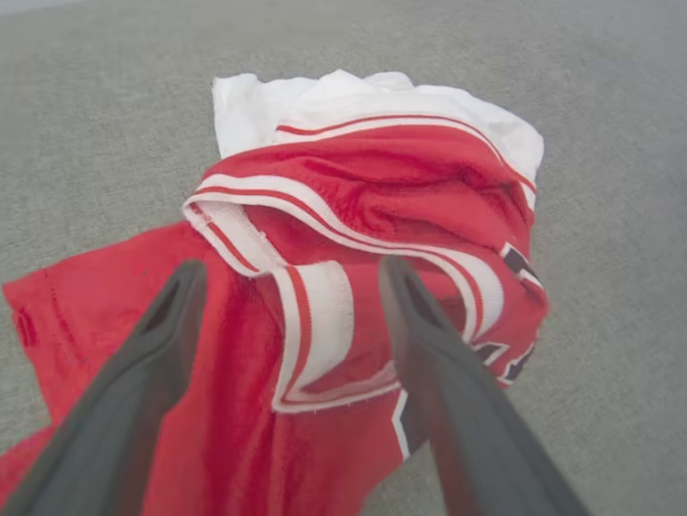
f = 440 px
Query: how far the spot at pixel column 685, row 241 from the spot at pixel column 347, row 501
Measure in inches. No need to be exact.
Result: 10 inches
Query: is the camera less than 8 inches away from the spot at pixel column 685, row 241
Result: nope
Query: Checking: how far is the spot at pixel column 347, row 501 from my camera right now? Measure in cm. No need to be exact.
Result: 16 centimetres
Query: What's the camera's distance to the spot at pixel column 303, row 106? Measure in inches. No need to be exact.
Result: 9 inches
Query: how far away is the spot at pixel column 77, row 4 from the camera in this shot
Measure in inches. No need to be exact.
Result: 12 inches
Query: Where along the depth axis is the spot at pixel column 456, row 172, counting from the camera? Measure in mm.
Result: 201 millimetres
